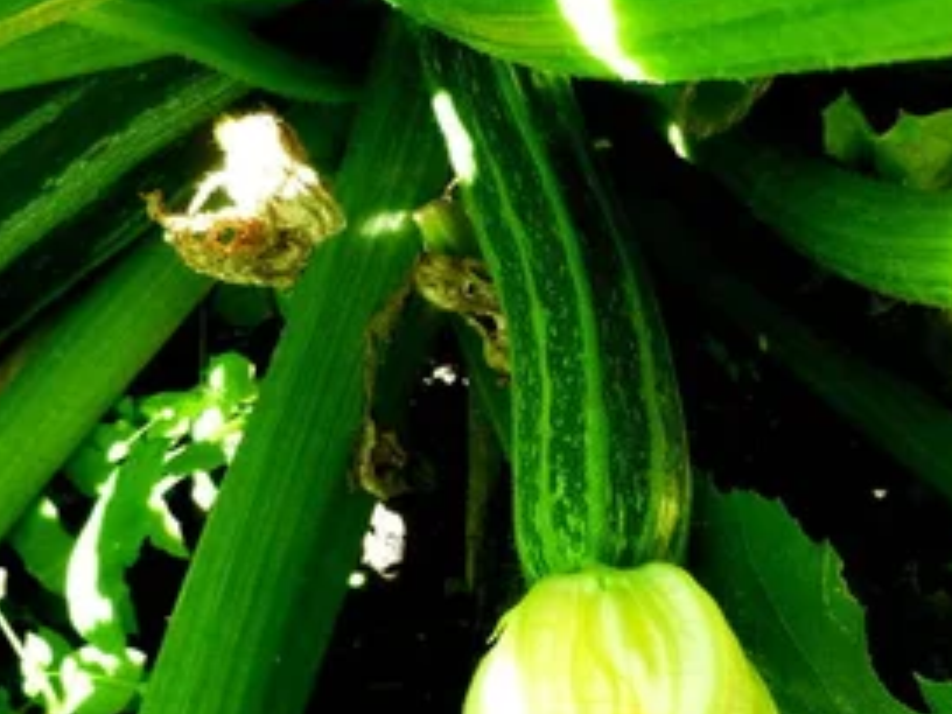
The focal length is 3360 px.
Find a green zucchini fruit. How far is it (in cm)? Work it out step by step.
Pixel: (565, 323)
Edge pixels: (488, 57), (628, 561)
Size in pixels = √((628 - 488)² + (561 - 57)²) = 523 px
True size ≈ 11.2 cm
Distance from the camera = focal length × true size / size in pixels = 3360 × 11.2 / 523 = 72.0 cm
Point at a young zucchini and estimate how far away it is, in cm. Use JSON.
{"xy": [600, 558], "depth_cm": 67.2}
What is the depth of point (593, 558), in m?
0.67
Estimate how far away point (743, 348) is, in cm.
87.9
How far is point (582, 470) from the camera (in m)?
0.68
